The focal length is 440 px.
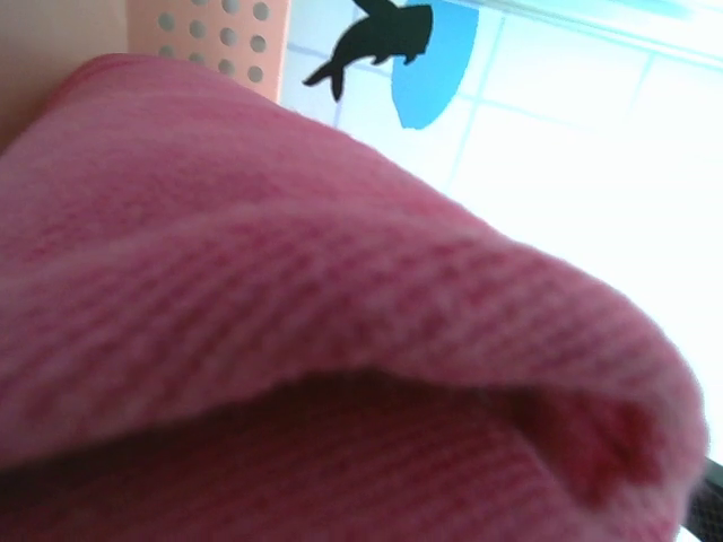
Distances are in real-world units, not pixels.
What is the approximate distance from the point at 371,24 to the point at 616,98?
14.7 centimetres

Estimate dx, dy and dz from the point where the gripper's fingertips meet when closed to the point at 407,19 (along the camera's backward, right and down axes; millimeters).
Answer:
(-147, 24, -174)

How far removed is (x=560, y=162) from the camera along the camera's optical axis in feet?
0.89

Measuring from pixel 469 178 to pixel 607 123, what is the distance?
85 millimetres

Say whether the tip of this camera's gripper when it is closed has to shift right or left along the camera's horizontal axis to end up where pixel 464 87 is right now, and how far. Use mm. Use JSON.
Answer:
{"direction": "right", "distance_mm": 59}

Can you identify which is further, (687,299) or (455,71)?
(687,299)

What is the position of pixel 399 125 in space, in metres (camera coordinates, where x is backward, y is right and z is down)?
(-0.267, 0.024, -0.090)

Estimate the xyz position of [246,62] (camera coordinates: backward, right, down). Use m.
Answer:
(-0.242, -0.062, -0.117)

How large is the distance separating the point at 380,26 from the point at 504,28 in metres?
0.07

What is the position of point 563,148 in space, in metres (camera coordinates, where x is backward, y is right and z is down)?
(-0.267, 0.123, -0.077)

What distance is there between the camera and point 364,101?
0.860 ft

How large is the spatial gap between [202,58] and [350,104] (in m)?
0.09

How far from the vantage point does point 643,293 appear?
0.30 m

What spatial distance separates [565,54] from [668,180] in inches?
4.03

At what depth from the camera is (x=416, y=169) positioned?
0.28 meters

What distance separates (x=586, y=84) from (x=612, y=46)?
0.02 m

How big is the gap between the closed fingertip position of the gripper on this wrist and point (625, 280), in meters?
0.27

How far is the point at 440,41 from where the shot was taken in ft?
0.81

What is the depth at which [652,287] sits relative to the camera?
30.0 cm

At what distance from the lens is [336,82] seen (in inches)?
10.18

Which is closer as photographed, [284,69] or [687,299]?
[284,69]

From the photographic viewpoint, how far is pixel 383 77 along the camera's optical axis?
0.840ft

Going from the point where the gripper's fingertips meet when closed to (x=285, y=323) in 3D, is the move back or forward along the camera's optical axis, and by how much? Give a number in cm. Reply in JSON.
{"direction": "back", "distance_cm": 5.1}

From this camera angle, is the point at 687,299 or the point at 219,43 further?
the point at 687,299

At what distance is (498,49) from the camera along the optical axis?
24.6cm
